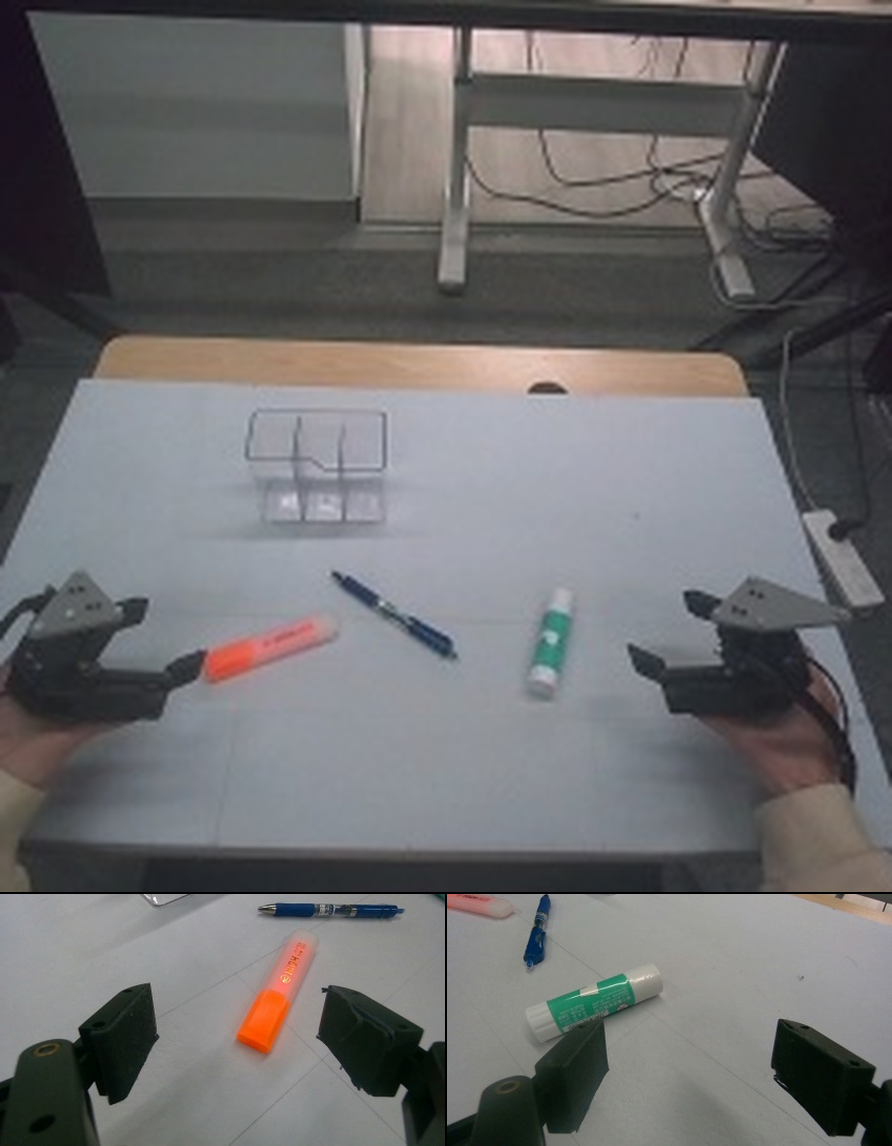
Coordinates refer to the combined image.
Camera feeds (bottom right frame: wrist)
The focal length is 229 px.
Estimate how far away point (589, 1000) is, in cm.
15.6
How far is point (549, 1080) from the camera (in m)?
0.064
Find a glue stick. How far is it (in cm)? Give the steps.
Position in the image: (595, 1000)
Endpoints: (530, 1026), (661, 978)
Size in pixels = √((661 − 530)² + (1026 − 978)²) = 140 px
Real size ≈ 9.6 cm
Depth = focal length × real size / size in pixels = 229 × 9.6 / 140 = 15.7 cm
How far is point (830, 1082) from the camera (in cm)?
6.7
